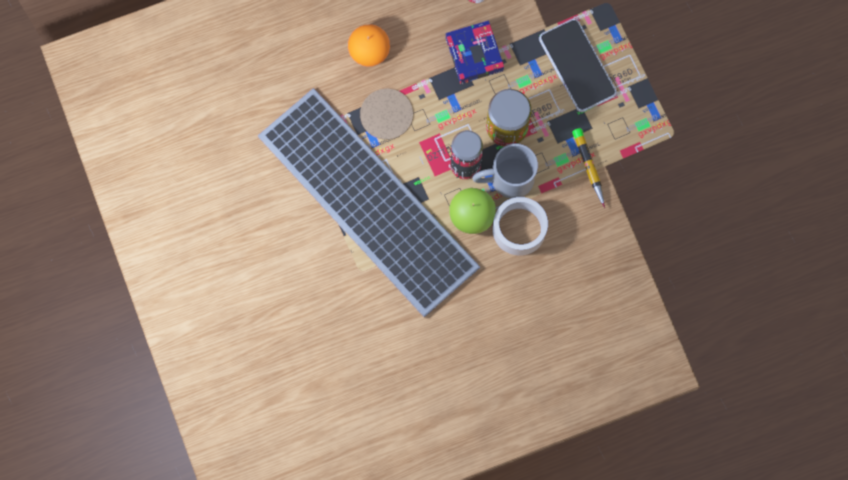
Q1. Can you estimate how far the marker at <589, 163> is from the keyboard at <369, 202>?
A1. 39 centimetres.

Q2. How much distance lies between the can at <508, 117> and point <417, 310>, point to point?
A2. 37 centimetres.

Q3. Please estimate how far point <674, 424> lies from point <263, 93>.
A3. 123 centimetres.

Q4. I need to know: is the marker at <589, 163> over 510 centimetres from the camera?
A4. No.

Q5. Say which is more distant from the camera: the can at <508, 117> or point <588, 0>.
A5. Point <588, 0>.

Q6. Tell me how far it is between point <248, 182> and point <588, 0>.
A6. 121 centimetres.

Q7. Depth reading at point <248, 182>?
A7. 327 centimetres.

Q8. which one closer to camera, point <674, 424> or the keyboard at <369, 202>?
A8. The keyboard at <369, 202>.

